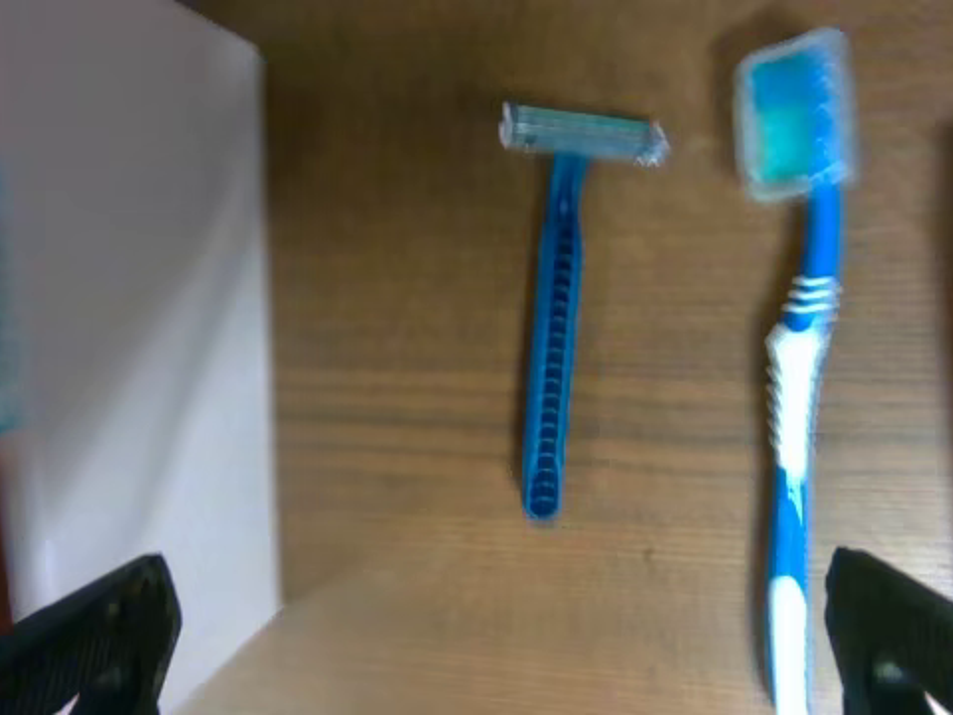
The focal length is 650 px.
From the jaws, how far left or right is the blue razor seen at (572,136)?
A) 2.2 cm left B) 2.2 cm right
B) 2.2 cm right

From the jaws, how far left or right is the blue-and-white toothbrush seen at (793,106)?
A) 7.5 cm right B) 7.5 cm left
A) 7.5 cm right

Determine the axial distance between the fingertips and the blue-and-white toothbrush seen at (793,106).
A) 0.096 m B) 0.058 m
A) 0.096 m

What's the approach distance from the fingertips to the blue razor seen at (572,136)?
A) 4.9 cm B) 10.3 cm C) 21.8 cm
B) 10.3 cm

